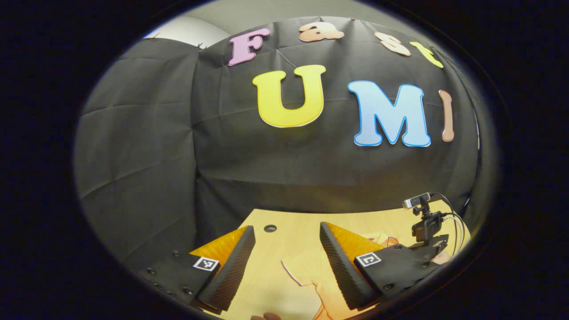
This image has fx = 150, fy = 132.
**Guess how far point x=290, y=175 is from the lens. Say it as you would aloud.**
Sixty-six centimetres.

**Work out how far point x=309, y=60 is from the camera's viewpoint. Say it as you would aloud.**
Fifty-three centimetres.

**camera to point x=296, y=136 distance pls
Say it as you would aloud.**
Sixty-two centimetres.

**Say the depth of point x=308, y=166. Say it as you would aloud.**
Sixty-four centimetres.

**How far away from the viewer does point x=182, y=142 sit? Say it as you would aloud.**
Seventy centimetres.

**Tell me the distance from the viewpoint to point x=255, y=121. Say it as you would aloud.**
Sixty-six centimetres.

**What's the distance from my viewpoint to point x=228, y=139? Say it as you would aloud.**
Seventy-one centimetres.

